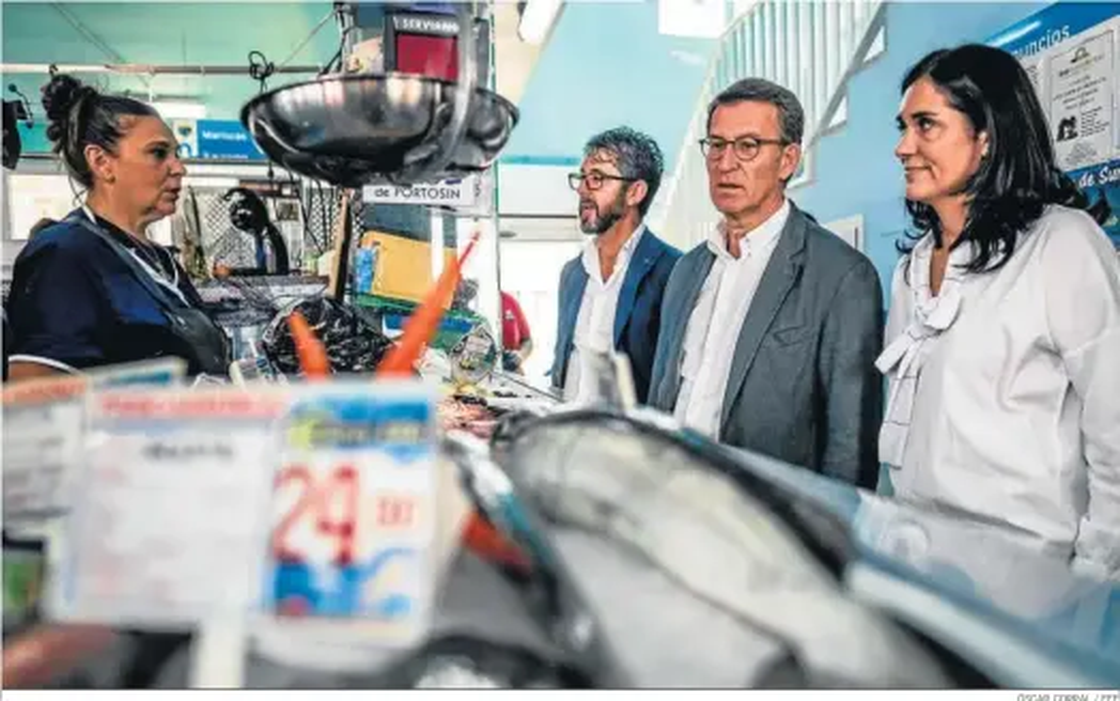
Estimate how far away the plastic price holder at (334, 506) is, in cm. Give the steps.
Edge pixels: (373, 379), (336, 668)
Physical size ≈ 18.4 cm
Apparent size = sqrt((373 - 336)^2 + (668 - 379)^2) = 291 px
Focal length ≈ 880 px
Depth = focal length * physical size / apparent size = 880 * 18.4 / 291 = 55.6 cm
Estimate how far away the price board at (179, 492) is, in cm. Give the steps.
Edge pixels: (166, 388), (166, 628)
Physical size ≈ 15.3 cm
Apparent size = 628 - 388 = 240 px
Depth = focal length * physical size / apparent size = 880 * 15.3 / 240 = 56.1 cm
